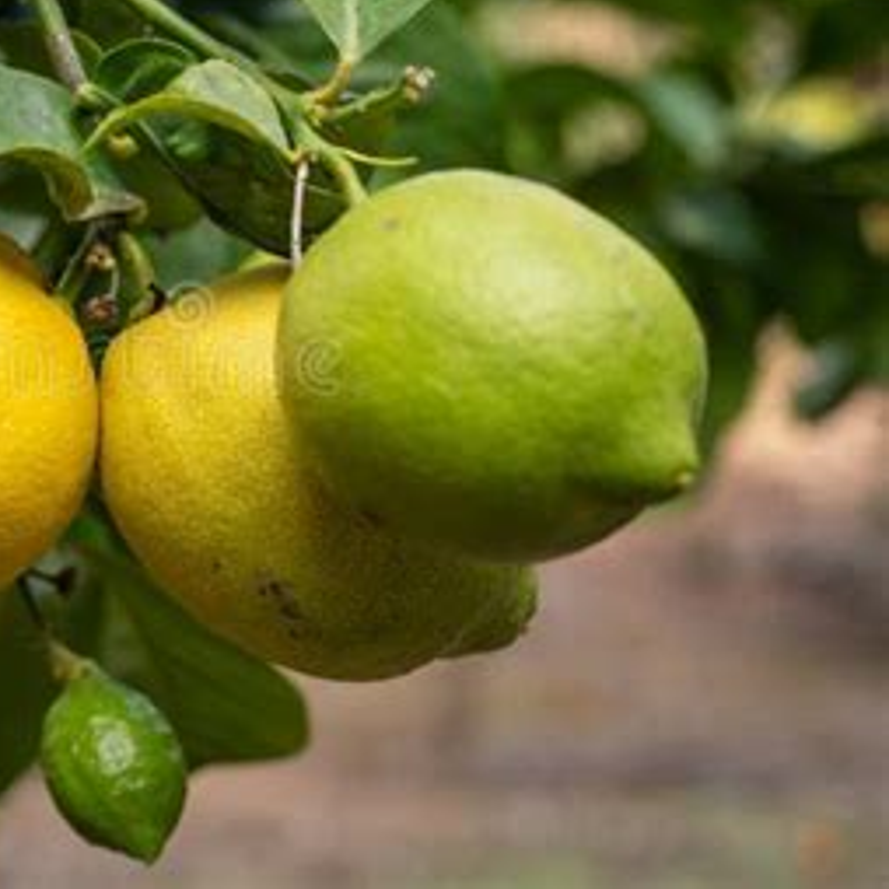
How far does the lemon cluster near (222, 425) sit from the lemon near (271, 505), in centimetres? Approximately 1.5cm
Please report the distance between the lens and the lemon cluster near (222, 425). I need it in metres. Approximately 0.525m
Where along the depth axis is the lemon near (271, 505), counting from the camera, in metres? Approximately 0.521m
